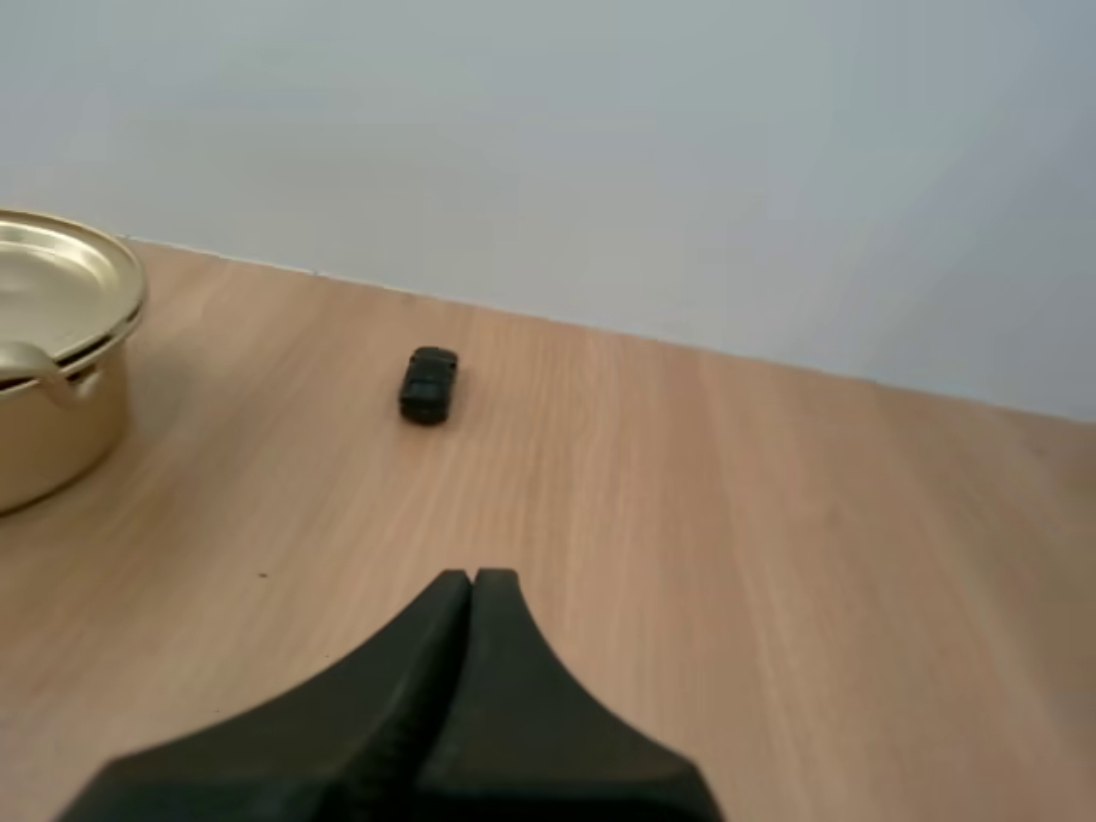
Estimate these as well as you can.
Side to side, the width of the car seen at (428, 382) is about 2.7 cm.
The pot seen at (60, 353) lies at roughly 24.2 cm from the camera.
The distance between the lens and the car seen at (428, 382) is 36.3 cm.
